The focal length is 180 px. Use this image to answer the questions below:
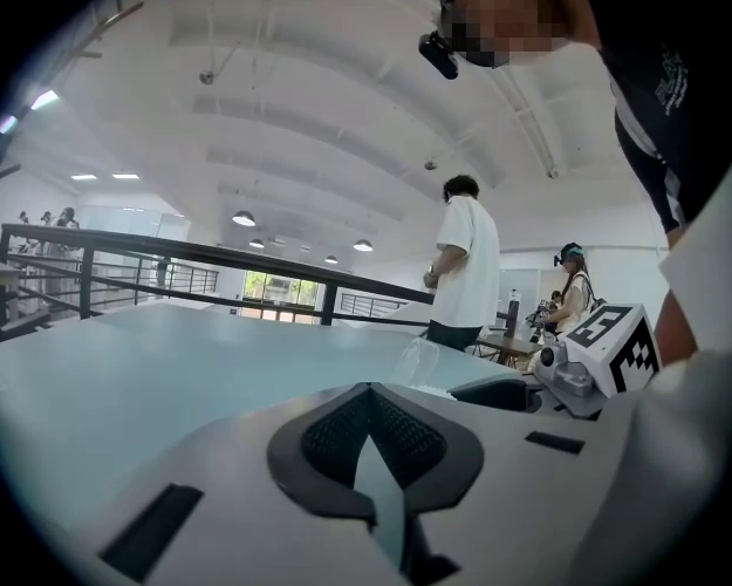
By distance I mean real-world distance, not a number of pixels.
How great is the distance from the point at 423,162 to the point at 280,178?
3366mm

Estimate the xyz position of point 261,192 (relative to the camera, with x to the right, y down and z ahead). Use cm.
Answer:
(-288.5, -277.7, 409.3)

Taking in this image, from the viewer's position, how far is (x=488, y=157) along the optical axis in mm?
2243

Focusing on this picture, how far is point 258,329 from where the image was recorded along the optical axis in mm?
512

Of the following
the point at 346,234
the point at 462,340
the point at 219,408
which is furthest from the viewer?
the point at 346,234

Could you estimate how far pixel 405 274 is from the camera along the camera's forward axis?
5108mm

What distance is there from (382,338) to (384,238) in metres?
5.575

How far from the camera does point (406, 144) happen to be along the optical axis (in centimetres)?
262.0

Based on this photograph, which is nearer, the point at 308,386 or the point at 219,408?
the point at 219,408

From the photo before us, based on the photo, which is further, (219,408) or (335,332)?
(335,332)

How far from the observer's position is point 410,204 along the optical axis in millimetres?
4478

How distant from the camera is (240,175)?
3.374 m

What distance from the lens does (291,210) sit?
15.776ft

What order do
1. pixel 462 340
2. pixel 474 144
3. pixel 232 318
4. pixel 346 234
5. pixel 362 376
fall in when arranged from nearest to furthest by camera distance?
1. pixel 362 376
2. pixel 232 318
3. pixel 462 340
4. pixel 474 144
5. pixel 346 234

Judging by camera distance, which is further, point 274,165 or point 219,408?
point 274,165

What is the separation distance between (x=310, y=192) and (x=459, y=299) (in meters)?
4.813

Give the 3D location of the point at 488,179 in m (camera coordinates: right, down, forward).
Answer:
(2.363, -2.180, 2.644)

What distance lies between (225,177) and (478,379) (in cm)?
585.7

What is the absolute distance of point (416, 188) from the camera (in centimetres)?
369.3

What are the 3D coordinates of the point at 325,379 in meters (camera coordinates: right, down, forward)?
(-0.078, 0.165, 0.313)

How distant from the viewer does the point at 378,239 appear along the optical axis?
241.23 inches

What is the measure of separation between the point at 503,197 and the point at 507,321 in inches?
93.95

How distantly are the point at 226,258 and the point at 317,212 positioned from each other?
5.032 metres
